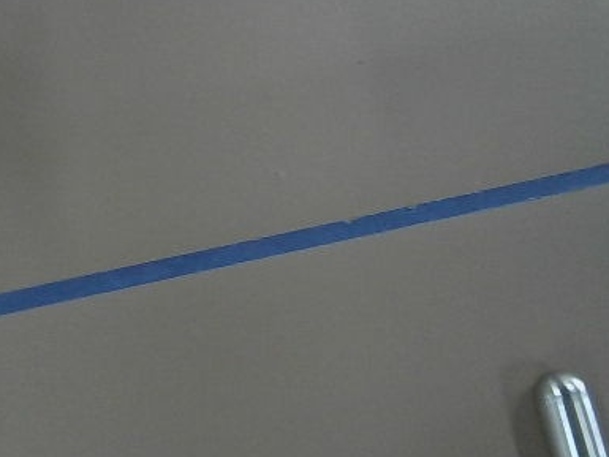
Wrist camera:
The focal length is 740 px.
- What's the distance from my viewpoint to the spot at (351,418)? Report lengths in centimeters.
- 29.0 cm
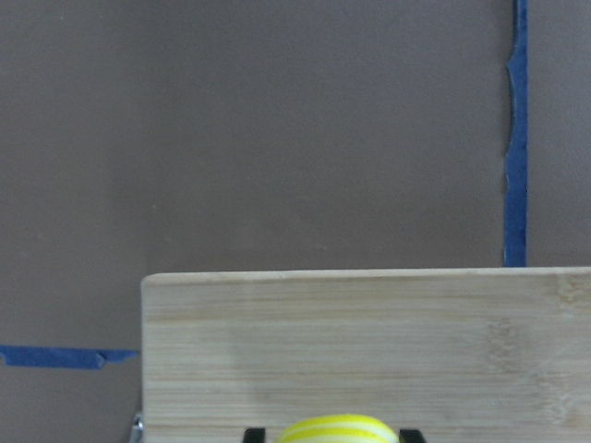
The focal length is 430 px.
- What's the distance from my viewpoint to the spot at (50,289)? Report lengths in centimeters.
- 21.2 cm
